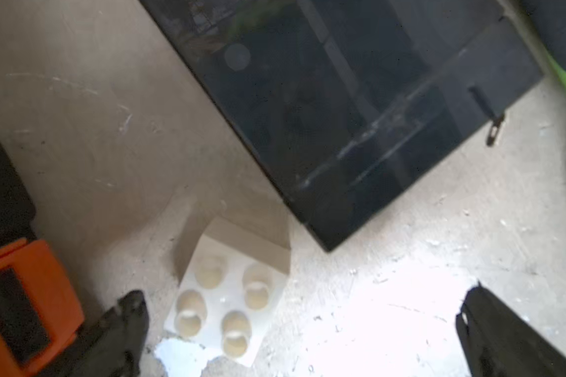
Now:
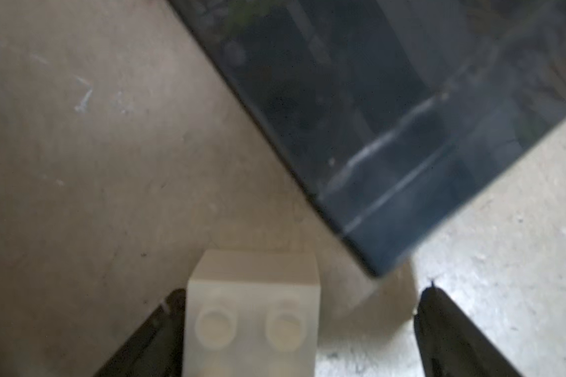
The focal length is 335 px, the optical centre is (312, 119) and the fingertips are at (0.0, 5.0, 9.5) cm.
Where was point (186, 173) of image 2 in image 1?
[203, 177]
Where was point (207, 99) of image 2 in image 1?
[218, 119]
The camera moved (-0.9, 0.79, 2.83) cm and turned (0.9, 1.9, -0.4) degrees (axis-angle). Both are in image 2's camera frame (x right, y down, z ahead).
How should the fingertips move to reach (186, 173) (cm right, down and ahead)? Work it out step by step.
In image 1: (203, 177)
Lens distortion: small
With the camera's turn undone = (203, 177) rotated by (-0.9, -1.9, 0.4) degrees = (190, 182)
Disparity in y = 182 − 173 = 9 px, too small to triangulate
Depth by eye ≈ 10.0 cm
Right of the camera = (x − centre x) × depth / focal length = (186 − 312) × 10.0 / 335 = -3.8 cm
Down from the camera = (y − centre y) × depth / focal length = (173 − 119) × 10.0 / 335 = 1.6 cm
Offset = (right, down, depth) − fingertips = (-3.8, 1.6, 10.0) − (0.0, 5.0, 9.5) = (-3.8, -3.4, 0.5) cm
Between the fingers? no
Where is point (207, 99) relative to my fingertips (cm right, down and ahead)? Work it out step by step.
In image 1: (218, 119)
Lens distortion: small
With the camera's turn undone = (218, 119) rotated by (-0.9, -1.9, 0.4) degrees = (206, 124)
Disparity in y = 124 − 99 = 25 px
Pixels from centre = 124 − 119 = 5 px
Depth = (focal length × move down − pixels from centre × move ahead) / disparity = (335 × 0.79 − 5 × 2.83) / 25 = (264.65 − 14.15) / 25 = 250.5 / 25 = 10.0 cm
Right of the camera = (x − centre x) × depth / focal length = (207 − 312) × 10.0 / 335 = -3.1 cm
Down from the camera = (y − centre y) × depth / focal length = (99 − 119) × 10.0 / 335 = -0.6 cm
Offset = (right, down, depth) − fingertips = (-3.1, -0.6, 10.0) − (0.0, 5.0, 9.5) = (-3.1, -5.6, 0.5) cm
Between the fingers? no
